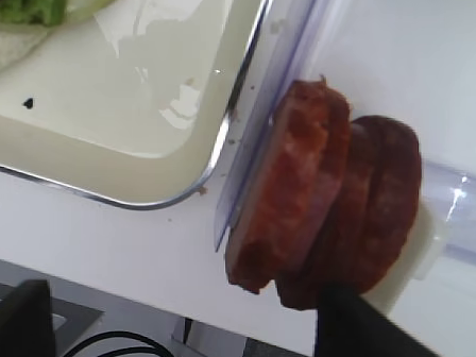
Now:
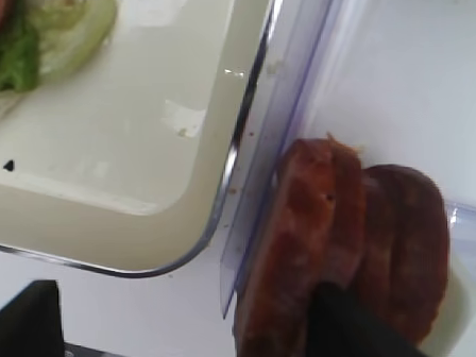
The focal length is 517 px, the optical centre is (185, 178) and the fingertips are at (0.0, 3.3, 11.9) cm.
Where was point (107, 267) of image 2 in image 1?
[113, 197]
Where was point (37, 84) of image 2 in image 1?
[63, 21]
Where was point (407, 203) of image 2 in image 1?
[387, 143]
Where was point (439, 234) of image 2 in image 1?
[413, 170]
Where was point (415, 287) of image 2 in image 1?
[389, 213]
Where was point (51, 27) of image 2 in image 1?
out of view
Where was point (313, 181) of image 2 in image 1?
[310, 112]
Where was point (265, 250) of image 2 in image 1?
[266, 169]
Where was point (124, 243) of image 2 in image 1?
[129, 180]
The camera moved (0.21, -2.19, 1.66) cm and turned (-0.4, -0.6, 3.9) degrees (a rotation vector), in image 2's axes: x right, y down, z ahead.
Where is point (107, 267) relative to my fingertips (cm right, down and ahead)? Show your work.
Same point in image 1: (113, 197)
Lens distortion: small
With the camera's turn undone = (113, 197) rotated by (0.4, 0.6, -3.9) degrees = (120, 198)
Disparity in y = 198 − 267 = -69 px
Pixels from centre = 198 − 178 = 20 px
Depth = (focal length × move down − pixels from centre × move ahead) / disparity = (517 × (-2.19) − 20 × 1.66) / (-69) = (-1132.23 − 33.2) / (-69) = -1165.43 / (-69) = 16.9 cm
Right of the camera = (x − centre x) × depth / focal length = (107 − 185) × 16.9 / 517 = -2.5 cm
Down from the camera = (y − centre y) × depth / focal length = (267 − 178) × 16.9 / 517 = 2.9 cm
From the fingertips = (right, down, depth) − fingertips = (-2.5, 2.9, 16.9) − (0.0, 3.3, 11.9) = (-2.5, -0.4, 5.0) cm
Would the fingertips close on that exact spot? no
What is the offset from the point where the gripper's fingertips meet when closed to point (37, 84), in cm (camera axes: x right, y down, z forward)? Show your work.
Same point in image 1: (63, 21)
Lens distortion: small
With the camera's turn undone = (63, 21) rotated by (0.4, 0.6, -3.9) degrees = (58, 26)
Disparity in y = 26 − 84 = -58 px
Pixels from centre = 26 − 178 = -152 px
Depth = (focal length × move down − pixels from centre × move ahead) / disparity = (517 × (-2.19) − (-152) × 1.66) / (-58) = (-1132.23 − (-252.32)) / (-58) = -879.91 / (-58) = 15.2 cm
Right of the camera = (x − centre x) × depth / focal length = (37 − 185) × 15.2 / 517 = -4.4 cm
Down from the camera = (y − centre y) × depth / focal length = (84 − 178) × 15.2 / 517 = -2.8 cm
From the fingertips = (right, down, depth) − fingertips = (-4.4, -2.8, 15.2) − (0.0, 3.3, 11.9) = (-4.4, -6.1, 3.3) cm
Would the fingertips close on that exact spot? no
